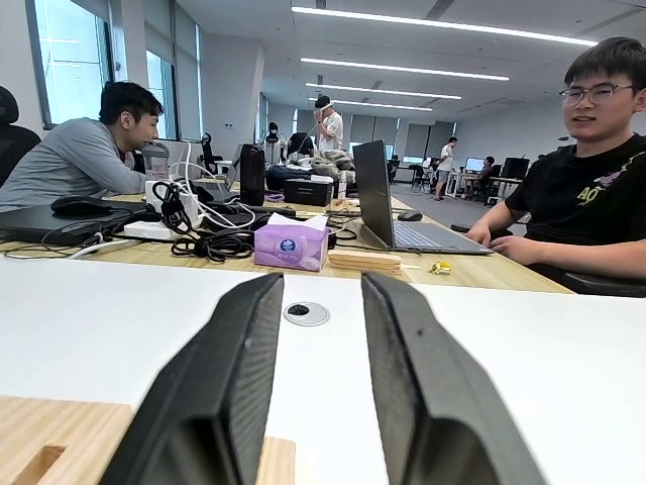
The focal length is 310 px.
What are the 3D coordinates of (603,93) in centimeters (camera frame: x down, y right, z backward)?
(-42.5, 71.4, -76.8)

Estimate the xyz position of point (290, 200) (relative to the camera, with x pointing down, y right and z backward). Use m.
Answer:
(-0.254, -0.137, -1.290)

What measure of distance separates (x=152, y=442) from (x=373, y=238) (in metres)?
0.770

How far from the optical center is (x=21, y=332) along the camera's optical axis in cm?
29.4

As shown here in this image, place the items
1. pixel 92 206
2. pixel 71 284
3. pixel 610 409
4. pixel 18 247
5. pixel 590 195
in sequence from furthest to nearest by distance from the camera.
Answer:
pixel 590 195 > pixel 92 206 > pixel 18 247 > pixel 71 284 > pixel 610 409

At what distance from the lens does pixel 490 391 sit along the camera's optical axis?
0.058m

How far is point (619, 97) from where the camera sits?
0.756 meters

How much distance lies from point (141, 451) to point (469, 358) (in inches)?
2.44

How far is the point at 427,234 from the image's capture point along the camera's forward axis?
2.813 feet

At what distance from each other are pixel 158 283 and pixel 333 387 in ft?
0.952

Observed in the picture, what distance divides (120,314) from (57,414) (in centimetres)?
17.4

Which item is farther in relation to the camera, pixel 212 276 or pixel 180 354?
pixel 212 276

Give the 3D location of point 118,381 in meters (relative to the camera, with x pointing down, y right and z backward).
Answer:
(0.098, -0.165, -0.248)

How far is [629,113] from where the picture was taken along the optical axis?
77.1 centimetres

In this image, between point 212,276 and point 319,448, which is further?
point 212,276

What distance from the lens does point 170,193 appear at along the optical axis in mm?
641

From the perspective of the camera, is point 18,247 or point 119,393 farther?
point 18,247

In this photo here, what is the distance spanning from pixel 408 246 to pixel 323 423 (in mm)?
554

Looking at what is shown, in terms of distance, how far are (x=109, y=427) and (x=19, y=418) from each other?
5.3 centimetres

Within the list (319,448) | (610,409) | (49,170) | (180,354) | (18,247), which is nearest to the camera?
(180,354)

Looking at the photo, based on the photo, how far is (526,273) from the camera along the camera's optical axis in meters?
0.644

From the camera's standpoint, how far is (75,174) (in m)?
1.102

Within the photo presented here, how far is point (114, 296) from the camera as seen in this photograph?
37.6 centimetres
